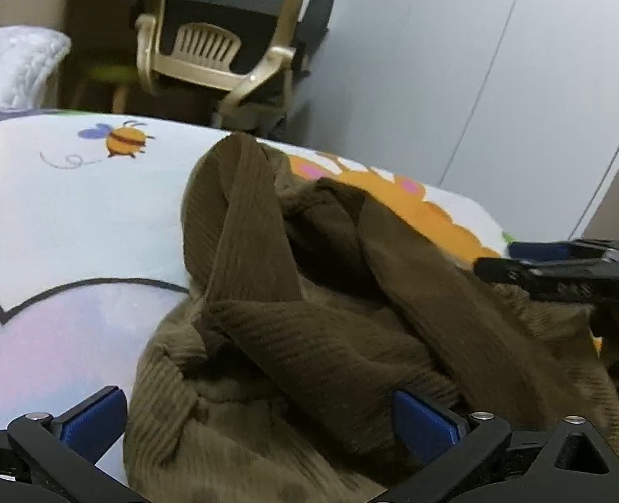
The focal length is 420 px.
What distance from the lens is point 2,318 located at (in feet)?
0.586

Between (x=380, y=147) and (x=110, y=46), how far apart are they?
1.046 m

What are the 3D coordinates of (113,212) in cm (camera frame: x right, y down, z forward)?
(-14.1, -3.0, 28.5)

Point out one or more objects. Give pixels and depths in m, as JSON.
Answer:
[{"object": "office chair", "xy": [224, 21], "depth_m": 1.103}, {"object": "crumpled brown corduroy garment", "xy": [314, 345], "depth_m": 0.148}, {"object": "cartoon-printed play mat", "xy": [31, 231], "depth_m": 0.240}]

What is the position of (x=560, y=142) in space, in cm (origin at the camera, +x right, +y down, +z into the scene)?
(51.1, -22.7, 73.0)

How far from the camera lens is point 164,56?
108.4 cm

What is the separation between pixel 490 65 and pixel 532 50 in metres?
0.125

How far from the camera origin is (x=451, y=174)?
39.57 inches

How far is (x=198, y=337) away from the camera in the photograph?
0.563ft

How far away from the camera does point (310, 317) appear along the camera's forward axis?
0.503ft

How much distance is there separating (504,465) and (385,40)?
1317 millimetres

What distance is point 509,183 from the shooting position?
2.806 feet

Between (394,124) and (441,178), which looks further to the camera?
(394,124)

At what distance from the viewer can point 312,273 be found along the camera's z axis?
240 mm

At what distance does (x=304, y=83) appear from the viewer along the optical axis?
1.609 meters

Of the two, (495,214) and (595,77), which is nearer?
(595,77)

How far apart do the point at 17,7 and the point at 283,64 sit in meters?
0.801

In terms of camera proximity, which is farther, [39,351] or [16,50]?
[16,50]
